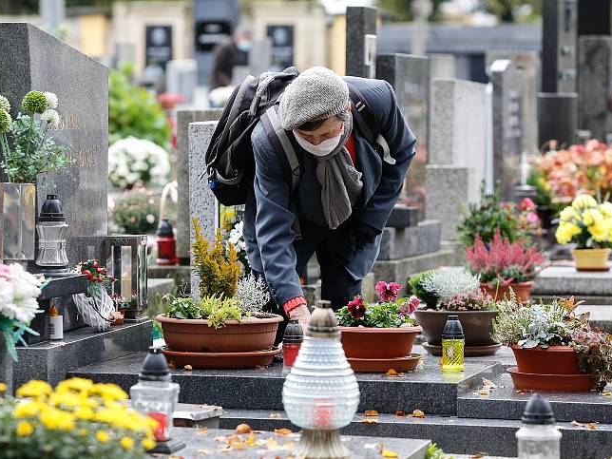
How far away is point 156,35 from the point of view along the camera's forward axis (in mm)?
61858

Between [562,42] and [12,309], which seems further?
[562,42]

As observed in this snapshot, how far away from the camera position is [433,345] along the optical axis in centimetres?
1283

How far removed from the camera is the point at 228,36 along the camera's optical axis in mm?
62269

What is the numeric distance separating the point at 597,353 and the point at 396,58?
8215 millimetres

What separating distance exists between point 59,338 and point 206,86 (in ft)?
158

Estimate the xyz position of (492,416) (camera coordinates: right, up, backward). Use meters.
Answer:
(0.83, -0.83, -10.64)

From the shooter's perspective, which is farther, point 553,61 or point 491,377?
point 553,61

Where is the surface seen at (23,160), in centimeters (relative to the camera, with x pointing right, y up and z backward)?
(-136, 33, -1150)

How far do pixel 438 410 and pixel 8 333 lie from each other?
2.44m

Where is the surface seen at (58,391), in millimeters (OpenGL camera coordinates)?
(-827, -540, -7966)

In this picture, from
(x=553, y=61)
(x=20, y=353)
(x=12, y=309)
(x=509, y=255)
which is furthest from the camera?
(x=553, y=61)

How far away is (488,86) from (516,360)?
1879 cm

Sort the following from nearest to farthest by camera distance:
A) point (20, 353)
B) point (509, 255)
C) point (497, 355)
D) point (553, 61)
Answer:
point (20, 353) → point (497, 355) → point (509, 255) → point (553, 61)

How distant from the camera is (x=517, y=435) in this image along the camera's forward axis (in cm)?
850

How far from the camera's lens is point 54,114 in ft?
38.4

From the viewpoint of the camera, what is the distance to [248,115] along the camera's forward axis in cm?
1193

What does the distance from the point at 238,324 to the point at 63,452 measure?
4036 millimetres

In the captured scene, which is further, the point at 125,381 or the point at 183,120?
the point at 183,120

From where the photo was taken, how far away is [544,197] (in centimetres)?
2254

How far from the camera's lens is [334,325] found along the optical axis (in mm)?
8444

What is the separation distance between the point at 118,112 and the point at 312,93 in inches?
683

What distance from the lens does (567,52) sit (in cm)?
2846
